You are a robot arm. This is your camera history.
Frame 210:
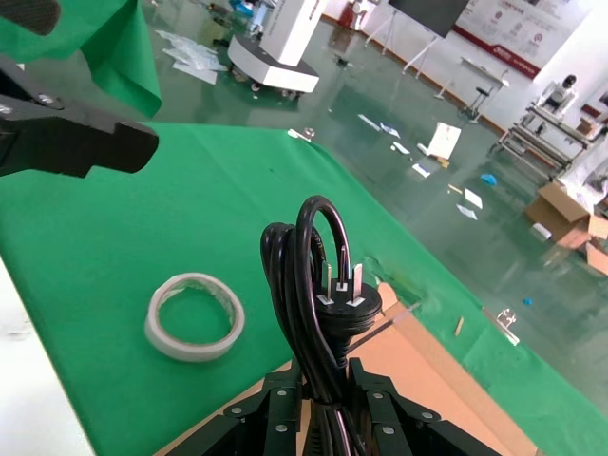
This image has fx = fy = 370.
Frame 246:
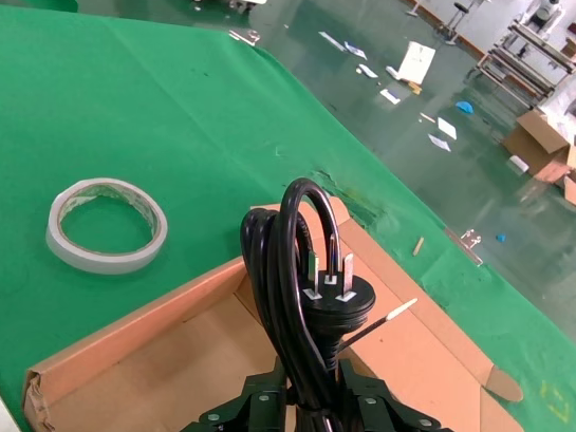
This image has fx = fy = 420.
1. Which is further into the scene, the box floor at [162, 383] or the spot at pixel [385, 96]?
The spot at pixel [385, 96]
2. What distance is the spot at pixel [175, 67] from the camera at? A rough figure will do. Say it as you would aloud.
Fifty-eight centimetres
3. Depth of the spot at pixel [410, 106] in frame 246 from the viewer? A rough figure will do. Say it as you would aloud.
Three hundred sixty-two centimetres
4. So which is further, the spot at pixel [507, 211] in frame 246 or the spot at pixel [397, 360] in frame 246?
The spot at pixel [507, 211] in frame 246
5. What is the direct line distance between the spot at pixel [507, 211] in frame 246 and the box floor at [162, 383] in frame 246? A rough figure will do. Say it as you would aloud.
Three hundred thirty-seven centimetres
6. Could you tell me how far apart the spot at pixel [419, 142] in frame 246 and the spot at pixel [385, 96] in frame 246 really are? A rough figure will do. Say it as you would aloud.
Fifty-five centimetres
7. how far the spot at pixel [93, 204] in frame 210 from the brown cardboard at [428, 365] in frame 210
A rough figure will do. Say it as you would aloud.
Forty-three centimetres
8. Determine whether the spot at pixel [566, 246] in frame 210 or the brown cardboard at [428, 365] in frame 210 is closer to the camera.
The brown cardboard at [428, 365] in frame 210
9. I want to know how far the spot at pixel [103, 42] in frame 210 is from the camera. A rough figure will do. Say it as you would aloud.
One hundred eleven centimetres
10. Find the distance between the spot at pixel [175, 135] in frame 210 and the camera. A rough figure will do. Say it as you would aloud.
Fifty-eight centimetres
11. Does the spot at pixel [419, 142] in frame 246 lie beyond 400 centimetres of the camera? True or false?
False
